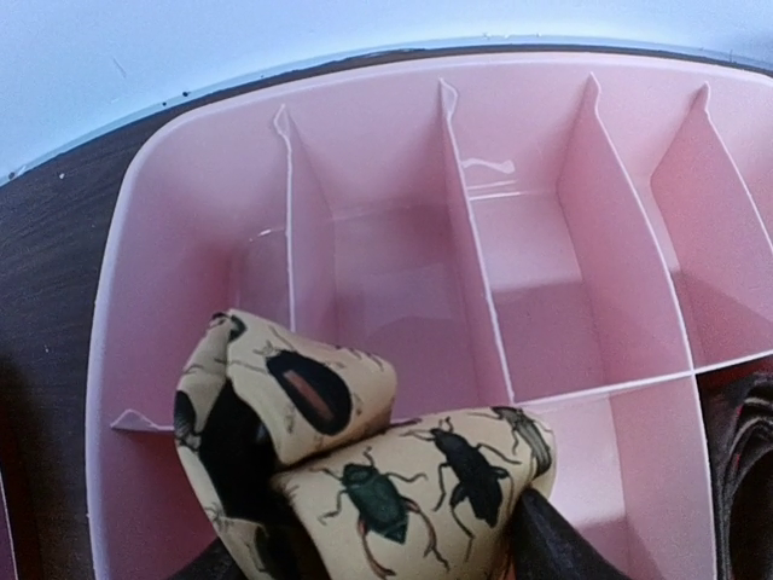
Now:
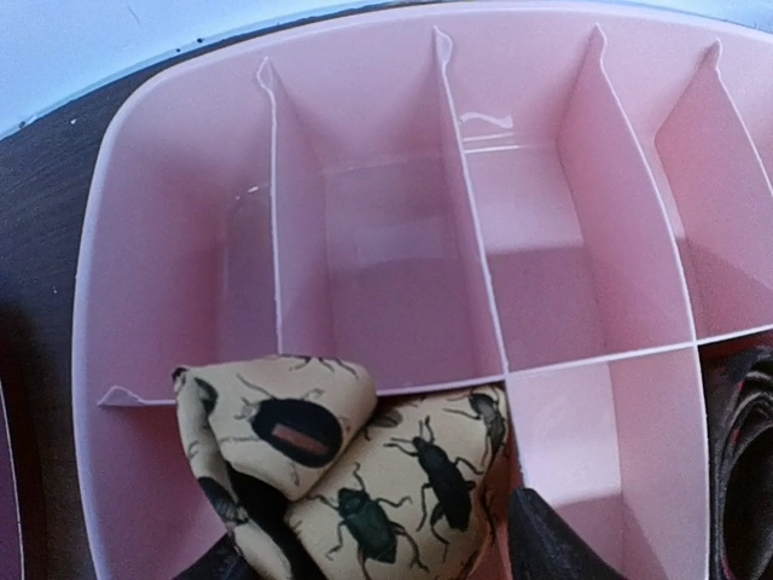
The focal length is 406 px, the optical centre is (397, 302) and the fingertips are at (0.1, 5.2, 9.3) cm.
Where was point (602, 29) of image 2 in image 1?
[596, 78]
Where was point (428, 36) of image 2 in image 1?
[434, 88]
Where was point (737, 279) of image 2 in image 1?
[732, 309]
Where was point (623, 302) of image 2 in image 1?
[623, 335]
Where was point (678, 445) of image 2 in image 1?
[680, 470]
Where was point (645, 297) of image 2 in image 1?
[643, 329]
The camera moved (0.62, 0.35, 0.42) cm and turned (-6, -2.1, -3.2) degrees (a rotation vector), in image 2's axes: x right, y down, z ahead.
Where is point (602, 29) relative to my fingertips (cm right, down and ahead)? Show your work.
Match in image 1: (596, 78)
Lens distortion: too large to triangulate
Estimated depth ~ 11.7 cm
Right of the camera ~ 7.8 cm
Down from the camera ~ -10.3 cm
Offset = (right, down, depth) - fingertips = (7.8, -10.3, 11.7) - (0.1, 5.2, 9.3) = (7.7, -15.5, 2.4) cm
If I closed now, would that point be between the fingertips? no
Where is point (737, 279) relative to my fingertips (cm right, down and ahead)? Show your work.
Match in image 1: (732, 309)
Lens distortion: too large to triangulate
Estimated depth ~ 13.2 cm
Right of the camera ~ 14.5 cm
Down from the camera ~ -1.0 cm
Offset = (right, down, depth) - fingertips = (14.5, -1.0, 13.2) - (0.1, 5.2, 9.3) = (14.4, -6.2, 3.9) cm
If I closed now, would that point be between the fingertips? no
